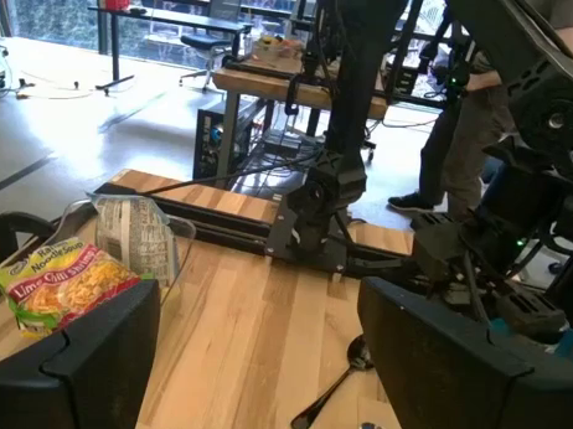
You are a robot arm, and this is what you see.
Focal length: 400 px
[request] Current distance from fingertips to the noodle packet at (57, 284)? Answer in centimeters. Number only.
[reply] 35.0
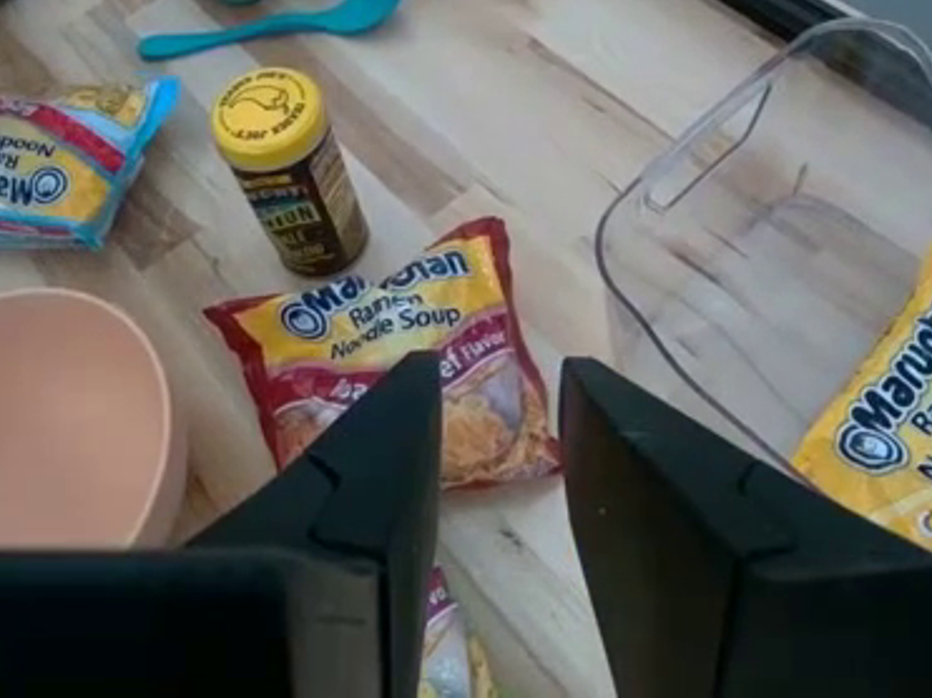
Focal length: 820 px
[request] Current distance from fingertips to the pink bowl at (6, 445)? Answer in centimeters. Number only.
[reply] 34.3
